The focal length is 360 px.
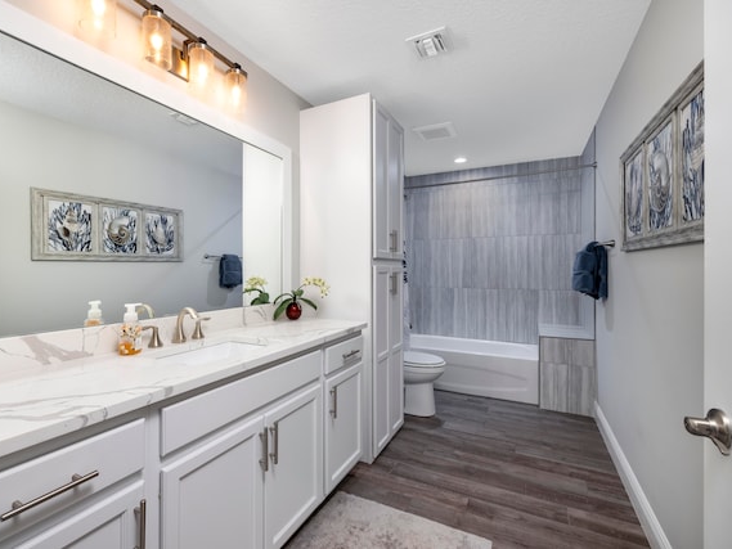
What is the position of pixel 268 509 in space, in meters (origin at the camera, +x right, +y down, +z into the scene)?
(-0.36, 0.87, 1.32)

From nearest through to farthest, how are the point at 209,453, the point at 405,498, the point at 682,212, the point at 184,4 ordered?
1. the point at 209,453
2. the point at 682,212
3. the point at 184,4
4. the point at 405,498

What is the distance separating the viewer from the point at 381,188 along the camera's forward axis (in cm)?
225

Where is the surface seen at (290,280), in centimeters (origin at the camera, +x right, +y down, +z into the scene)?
(-47, 4, 221)

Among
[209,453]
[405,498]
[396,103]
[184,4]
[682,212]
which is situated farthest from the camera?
[396,103]

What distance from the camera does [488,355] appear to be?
340 cm

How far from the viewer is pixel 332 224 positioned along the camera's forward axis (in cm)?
222

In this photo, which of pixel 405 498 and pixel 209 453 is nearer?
pixel 209 453

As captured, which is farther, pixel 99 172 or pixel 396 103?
pixel 396 103

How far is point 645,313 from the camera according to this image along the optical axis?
1692mm

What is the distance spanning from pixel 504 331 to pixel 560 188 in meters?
1.56

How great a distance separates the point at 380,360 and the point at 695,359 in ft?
4.76

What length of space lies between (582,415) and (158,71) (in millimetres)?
3636

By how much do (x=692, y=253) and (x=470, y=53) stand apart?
138cm

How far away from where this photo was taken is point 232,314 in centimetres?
188

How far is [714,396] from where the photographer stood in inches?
26.1

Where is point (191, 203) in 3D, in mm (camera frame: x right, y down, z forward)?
(-841, -338, 1693)

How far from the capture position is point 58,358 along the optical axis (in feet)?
3.79

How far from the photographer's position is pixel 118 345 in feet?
4.26

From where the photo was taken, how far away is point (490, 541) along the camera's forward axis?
1.59 meters

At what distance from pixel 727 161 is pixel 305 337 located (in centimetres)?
140

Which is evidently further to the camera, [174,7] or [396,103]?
[396,103]

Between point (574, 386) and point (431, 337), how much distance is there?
1513 millimetres
